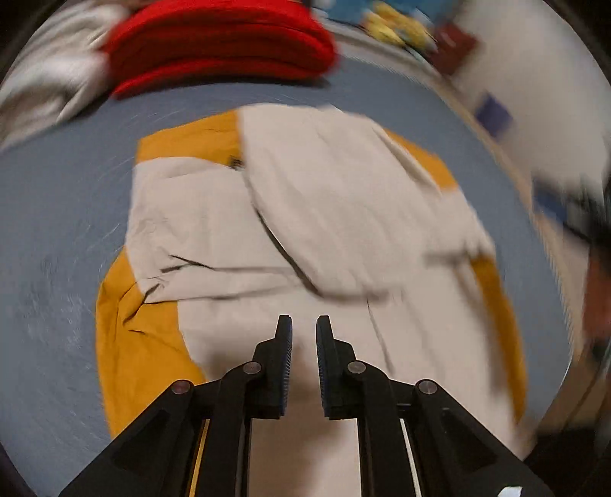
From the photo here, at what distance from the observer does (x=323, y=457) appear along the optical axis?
0.177m

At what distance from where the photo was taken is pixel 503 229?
0.463m

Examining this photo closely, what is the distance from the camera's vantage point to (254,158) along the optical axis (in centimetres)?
29.0

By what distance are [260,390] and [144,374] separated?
0.647 ft

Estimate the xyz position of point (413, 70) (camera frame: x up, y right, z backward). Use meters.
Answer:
(1.019, 0.587, -0.859)

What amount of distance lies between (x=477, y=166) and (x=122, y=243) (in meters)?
0.930

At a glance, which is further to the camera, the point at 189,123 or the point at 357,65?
the point at 357,65

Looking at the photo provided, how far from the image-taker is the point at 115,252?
22.7 centimetres

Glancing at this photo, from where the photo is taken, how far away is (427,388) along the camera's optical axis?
62mm

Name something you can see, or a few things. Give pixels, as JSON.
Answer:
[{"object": "jacket", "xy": [305, 213]}]

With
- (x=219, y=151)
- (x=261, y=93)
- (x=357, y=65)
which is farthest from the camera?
(x=357, y=65)

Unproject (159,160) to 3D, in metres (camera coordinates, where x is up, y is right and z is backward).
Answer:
(0.145, -0.213, -0.276)

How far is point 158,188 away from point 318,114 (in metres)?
0.283

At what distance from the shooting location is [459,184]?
47.8cm

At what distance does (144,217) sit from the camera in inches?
9.17

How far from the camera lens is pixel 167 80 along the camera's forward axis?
38.2 cm

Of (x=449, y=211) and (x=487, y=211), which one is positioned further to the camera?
(x=487, y=211)

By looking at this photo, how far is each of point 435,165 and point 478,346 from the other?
0.403 metres
